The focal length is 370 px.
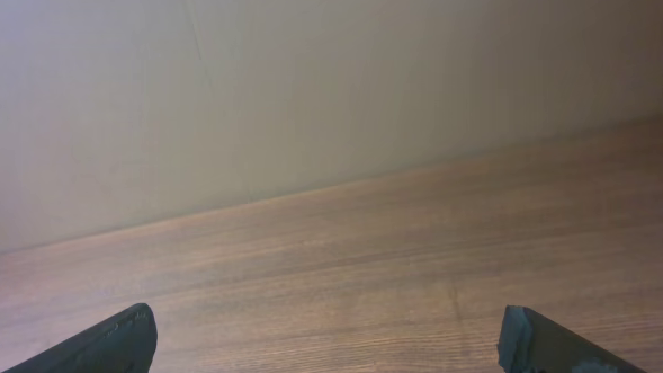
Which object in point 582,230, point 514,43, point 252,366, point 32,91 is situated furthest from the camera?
point 32,91

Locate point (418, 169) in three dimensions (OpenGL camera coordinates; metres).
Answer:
(0.145, 0.028, -0.612)

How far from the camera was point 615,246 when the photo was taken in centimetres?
34.6

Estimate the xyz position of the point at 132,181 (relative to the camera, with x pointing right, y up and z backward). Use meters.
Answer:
(-0.368, 0.008, -0.673)

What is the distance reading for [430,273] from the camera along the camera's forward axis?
37.8cm

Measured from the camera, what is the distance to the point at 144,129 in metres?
0.628

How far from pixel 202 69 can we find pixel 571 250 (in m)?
0.555

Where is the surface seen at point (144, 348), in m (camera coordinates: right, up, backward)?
(-0.046, -0.040, -0.088)

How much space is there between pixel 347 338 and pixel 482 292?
0.132 metres

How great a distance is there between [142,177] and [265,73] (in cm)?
30.4

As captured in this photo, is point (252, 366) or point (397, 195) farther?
point (397, 195)

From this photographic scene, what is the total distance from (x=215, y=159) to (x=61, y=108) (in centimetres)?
27.0

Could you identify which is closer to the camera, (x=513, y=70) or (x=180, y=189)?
(x=513, y=70)

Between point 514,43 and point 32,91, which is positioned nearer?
point 514,43

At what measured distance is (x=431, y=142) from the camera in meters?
0.613

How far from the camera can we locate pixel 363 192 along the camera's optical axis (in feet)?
1.917

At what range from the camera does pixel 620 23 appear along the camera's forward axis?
0.520 m

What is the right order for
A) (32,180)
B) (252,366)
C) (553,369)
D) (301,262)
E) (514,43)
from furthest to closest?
(32,180) → (514,43) → (301,262) → (252,366) → (553,369)

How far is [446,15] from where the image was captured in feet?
1.738

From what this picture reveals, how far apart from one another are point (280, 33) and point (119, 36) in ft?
0.824

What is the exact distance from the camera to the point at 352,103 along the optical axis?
1.942ft

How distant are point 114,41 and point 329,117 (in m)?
0.355

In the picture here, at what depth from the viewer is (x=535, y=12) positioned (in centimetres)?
52.2
